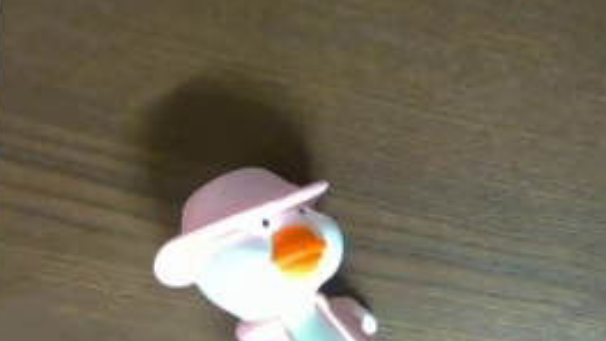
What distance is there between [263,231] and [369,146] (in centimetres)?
6.7

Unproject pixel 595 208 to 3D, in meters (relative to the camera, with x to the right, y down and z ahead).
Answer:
(0.120, 0.015, 0.294)

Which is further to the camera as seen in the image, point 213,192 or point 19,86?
point 19,86

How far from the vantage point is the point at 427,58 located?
0.29 metres

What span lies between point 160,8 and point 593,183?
184 millimetres

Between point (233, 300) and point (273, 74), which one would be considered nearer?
point (233, 300)

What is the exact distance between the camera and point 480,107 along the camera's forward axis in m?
0.29

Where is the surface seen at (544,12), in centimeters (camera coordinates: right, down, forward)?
(9.6, -6.3, 28.9)

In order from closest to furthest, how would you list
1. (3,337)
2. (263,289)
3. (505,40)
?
(263,289), (505,40), (3,337)

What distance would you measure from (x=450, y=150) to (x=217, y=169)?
0.09 metres

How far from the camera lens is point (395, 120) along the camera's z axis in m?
0.30

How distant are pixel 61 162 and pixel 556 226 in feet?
0.65

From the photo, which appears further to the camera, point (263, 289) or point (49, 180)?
point (49, 180)

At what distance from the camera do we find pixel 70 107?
0.993 feet

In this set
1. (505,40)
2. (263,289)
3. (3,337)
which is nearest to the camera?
(263,289)

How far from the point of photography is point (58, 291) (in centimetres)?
30.9

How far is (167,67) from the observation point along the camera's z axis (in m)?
0.30

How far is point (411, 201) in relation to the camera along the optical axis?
0.977 feet

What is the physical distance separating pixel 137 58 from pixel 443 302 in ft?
0.51

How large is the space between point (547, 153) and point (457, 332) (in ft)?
0.27

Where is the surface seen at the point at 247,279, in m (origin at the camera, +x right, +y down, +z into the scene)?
(-0.018, 0.037, 0.255)

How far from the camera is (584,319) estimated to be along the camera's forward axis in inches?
11.72

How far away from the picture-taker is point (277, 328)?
260 millimetres
